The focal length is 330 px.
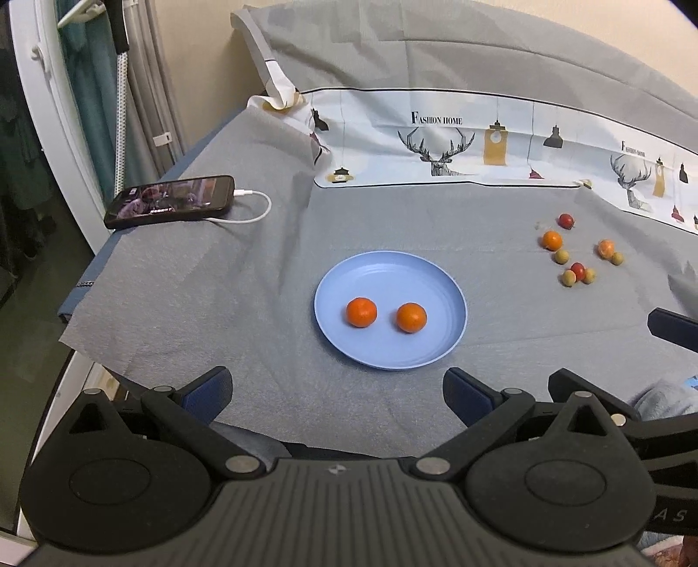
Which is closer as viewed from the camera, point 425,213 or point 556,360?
point 556,360

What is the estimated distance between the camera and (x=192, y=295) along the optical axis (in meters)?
0.279

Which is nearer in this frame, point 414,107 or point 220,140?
point 220,140

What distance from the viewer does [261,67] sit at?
1.711ft

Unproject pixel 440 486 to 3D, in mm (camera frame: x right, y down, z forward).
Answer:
(19, 38, 52)

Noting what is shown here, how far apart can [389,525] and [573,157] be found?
36.92 inches

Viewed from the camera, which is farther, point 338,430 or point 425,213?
point 425,213

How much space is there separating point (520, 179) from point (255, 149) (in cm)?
59.2

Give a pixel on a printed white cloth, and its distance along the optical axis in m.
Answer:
(480, 144), 0.683 m

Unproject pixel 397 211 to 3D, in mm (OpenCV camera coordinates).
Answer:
(107, -153, 598)

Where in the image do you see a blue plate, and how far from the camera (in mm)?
[436, 288], 445 mm

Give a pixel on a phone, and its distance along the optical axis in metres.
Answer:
(172, 200), 0.330 metres

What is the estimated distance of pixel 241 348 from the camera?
301 millimetres

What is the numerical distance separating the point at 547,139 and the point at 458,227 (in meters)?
0.413

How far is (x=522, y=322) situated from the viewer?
1.348 ft

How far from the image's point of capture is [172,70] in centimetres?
76.1

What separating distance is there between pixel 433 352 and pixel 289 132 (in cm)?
41.8

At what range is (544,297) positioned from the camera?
440 millimetres

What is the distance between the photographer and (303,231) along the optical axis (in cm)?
54.1

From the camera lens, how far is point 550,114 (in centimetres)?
58.8
